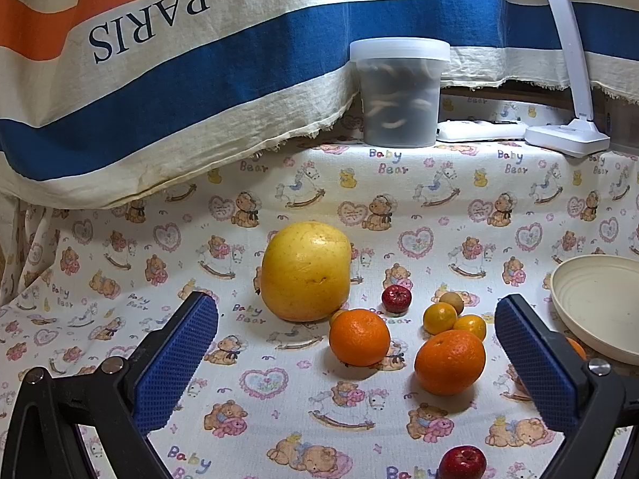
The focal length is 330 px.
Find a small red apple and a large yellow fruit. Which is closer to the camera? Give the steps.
Small red apple: at (464, 463), depth ~ 12.3 cm
Large yellow fruit: at (306, 258), depth ~ 24.6 cm
Compare the depths: 12.3 < 24.6
Closer: small red apple
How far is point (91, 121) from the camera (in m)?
0.225
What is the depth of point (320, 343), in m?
0.254
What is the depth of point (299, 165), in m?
0.304
